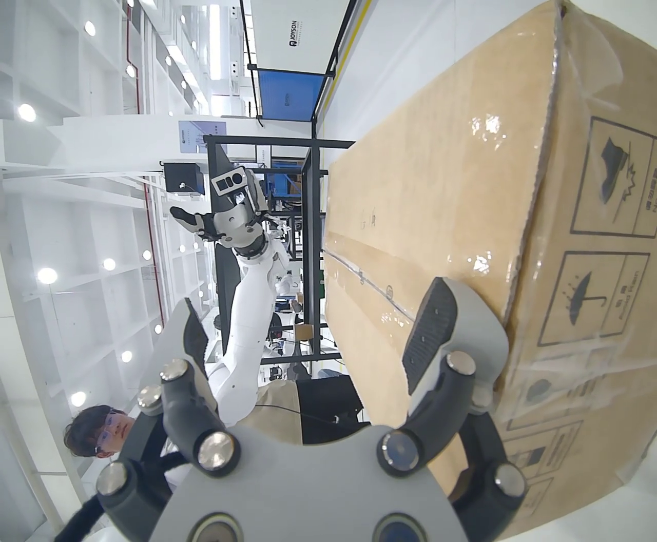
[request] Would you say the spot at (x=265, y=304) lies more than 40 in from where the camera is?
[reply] Nope.
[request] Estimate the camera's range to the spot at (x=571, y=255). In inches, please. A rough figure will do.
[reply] 3 in.
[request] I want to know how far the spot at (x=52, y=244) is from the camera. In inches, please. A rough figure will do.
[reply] 113 in.
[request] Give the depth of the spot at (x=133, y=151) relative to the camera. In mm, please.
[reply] 2959 mm.
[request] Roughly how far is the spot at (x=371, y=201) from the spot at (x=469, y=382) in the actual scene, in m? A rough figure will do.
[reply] 0.15 m.
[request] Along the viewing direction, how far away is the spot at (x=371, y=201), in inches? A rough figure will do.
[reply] 8 in.
